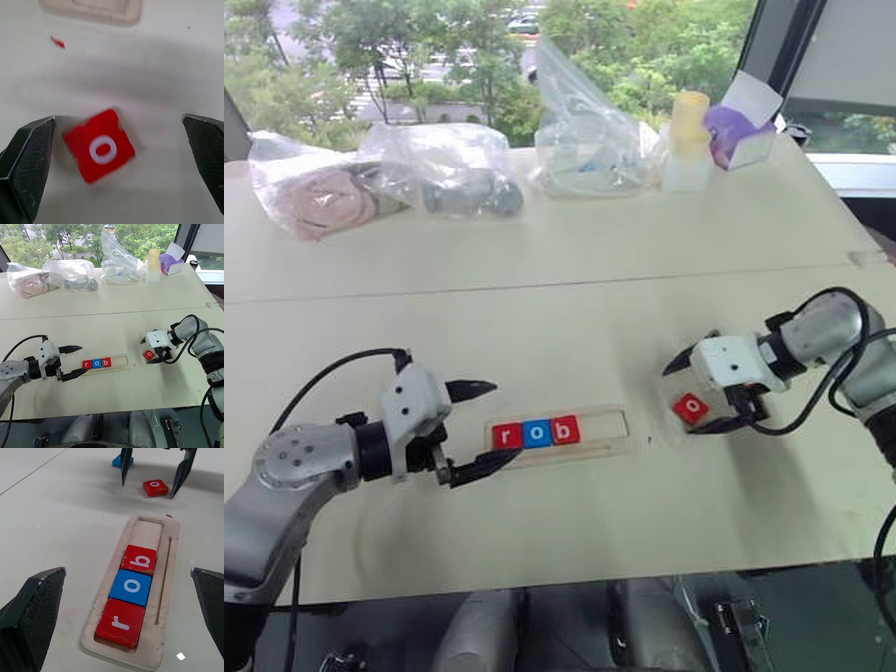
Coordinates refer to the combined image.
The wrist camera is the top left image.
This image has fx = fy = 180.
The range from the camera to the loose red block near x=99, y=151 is 96 mm.
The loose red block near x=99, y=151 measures 30 mm across.
